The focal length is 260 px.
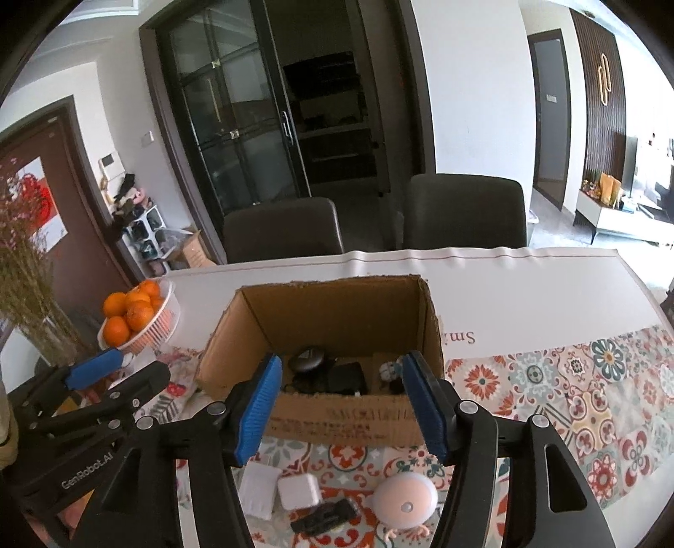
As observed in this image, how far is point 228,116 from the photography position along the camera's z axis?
1166mm

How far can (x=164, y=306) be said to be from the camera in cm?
46.5

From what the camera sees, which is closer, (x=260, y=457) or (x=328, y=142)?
(x=260, y=457)

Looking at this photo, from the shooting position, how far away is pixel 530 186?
43.00 inches

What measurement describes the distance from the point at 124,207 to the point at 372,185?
256.3 centimetres

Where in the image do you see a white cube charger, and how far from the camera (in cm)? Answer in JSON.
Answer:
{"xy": [298, 492], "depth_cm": 22.1}

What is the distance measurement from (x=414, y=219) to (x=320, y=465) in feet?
2.126

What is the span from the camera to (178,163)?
1271 mm

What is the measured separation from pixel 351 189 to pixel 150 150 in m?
2.180

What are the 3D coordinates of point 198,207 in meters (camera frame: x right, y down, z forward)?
(-0.965, -0.561, 1.510)

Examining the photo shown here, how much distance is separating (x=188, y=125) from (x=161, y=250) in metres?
0.882

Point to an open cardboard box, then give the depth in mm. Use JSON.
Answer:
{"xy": [337, 422], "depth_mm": 212}

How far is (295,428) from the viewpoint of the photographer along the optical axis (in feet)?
0.800

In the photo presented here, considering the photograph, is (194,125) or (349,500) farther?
(194,125)

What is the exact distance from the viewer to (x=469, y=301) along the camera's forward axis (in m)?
0.427

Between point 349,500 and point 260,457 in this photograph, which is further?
point 260,457

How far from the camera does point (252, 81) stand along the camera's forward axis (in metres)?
1.017

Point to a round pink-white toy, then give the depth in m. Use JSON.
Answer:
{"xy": [405, 498], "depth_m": 0.194}

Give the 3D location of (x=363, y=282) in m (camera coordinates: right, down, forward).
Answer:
(0.025, -0.009, 0.289)

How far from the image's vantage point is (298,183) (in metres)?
1.409

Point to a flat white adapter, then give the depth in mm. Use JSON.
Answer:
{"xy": [258, 491], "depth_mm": 232}
